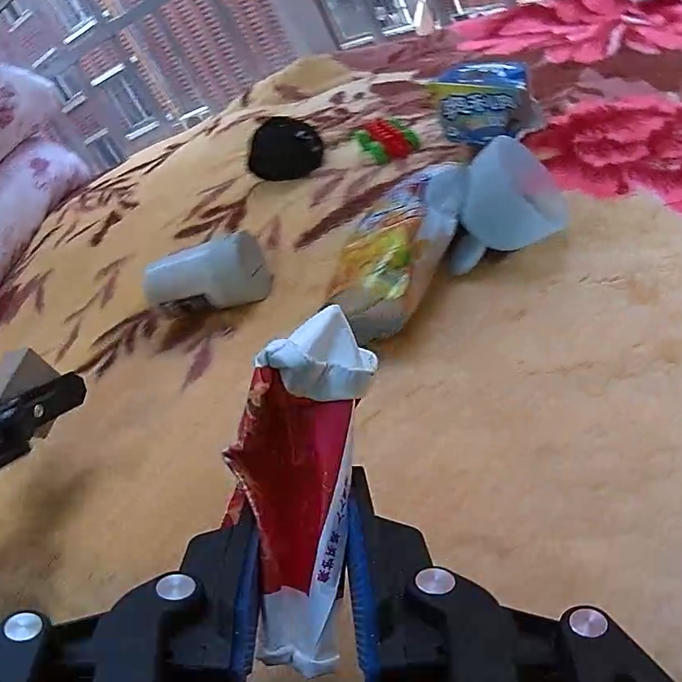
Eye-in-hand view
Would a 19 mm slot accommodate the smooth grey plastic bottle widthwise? No.
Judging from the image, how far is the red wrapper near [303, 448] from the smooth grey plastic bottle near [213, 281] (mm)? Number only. 235
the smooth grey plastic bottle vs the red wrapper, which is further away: smooth grey plastic bottle
